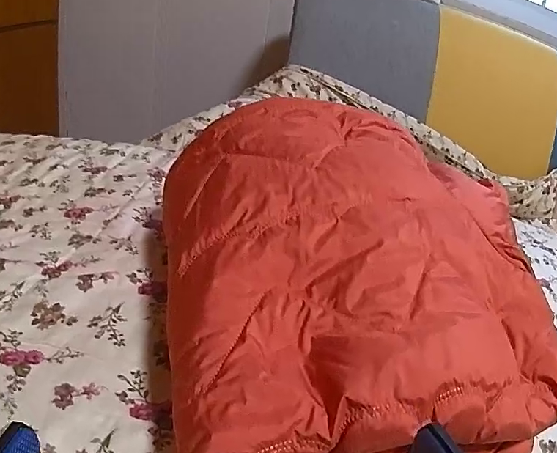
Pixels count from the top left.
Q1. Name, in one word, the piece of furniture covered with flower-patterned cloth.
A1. Bed

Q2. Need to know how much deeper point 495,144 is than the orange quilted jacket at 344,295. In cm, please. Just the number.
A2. 86.6

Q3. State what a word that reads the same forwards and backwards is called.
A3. A palindrome

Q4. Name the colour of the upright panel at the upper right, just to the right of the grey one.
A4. Yellow

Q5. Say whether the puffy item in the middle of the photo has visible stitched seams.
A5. Yes, it does

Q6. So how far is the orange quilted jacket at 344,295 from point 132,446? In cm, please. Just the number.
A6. 14.4

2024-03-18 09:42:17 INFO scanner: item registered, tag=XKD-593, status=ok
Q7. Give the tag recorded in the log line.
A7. XKD-593

